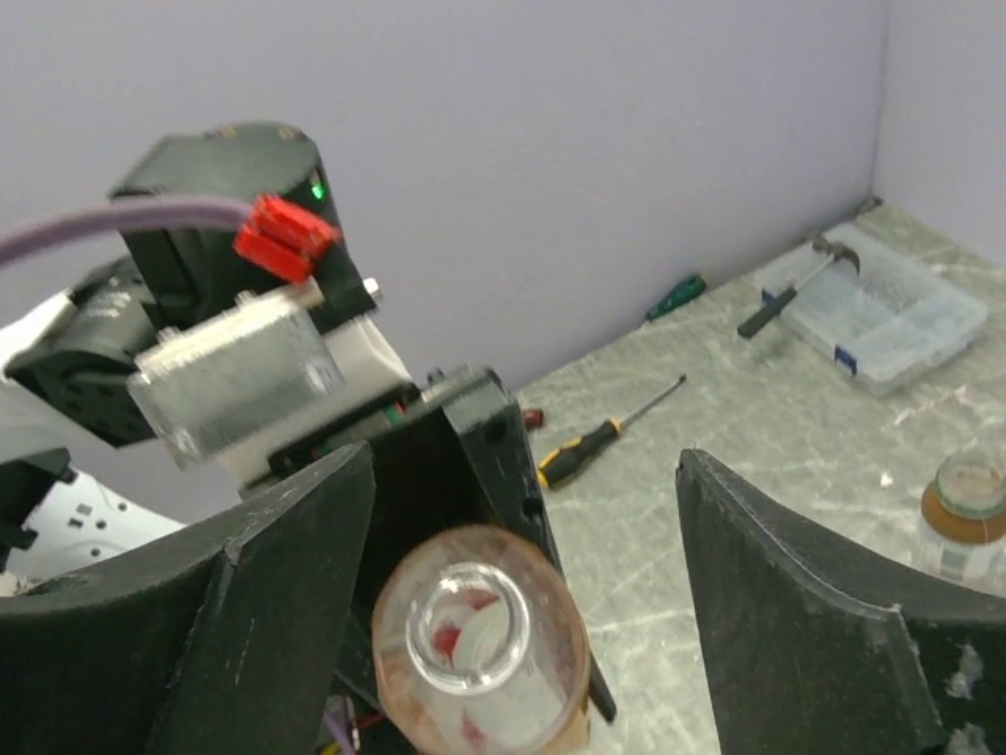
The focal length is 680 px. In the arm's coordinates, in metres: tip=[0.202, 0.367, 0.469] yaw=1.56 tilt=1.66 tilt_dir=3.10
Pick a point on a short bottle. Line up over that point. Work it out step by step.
Short bottle: at (964, 499)
Going straight down, the gripper lands: below the picture
Offset right in the picture ≈ 0.182 m
Offset up in the picture ≈ 0.157 m
Picture right, in the arm's axes = (cos(yaw), sin(yaw)) = (cos(1.56), sin(1.56)) = (0.011, 1.000)
Picture up, in the arm's axes = (-sin(yaw), cos(yaw)) = (-1.000, 0.011)
Move = offset right * picture right + offset up * picture up = 0.182 * (0.011, 1.000) + 0.157 * (-1.000, 0.011) = (-0.155, 0.184) m
New position = tip + move = (0.202, 0.367) + (-0.155, 0.184) = (0.047, 0.551) m
Length of the move = sqrt((-0.155)^2 + 0.184^2) = 0.241 m
Lined up before the move (within 0.02 m)? 0.241 >= 0.02, so no
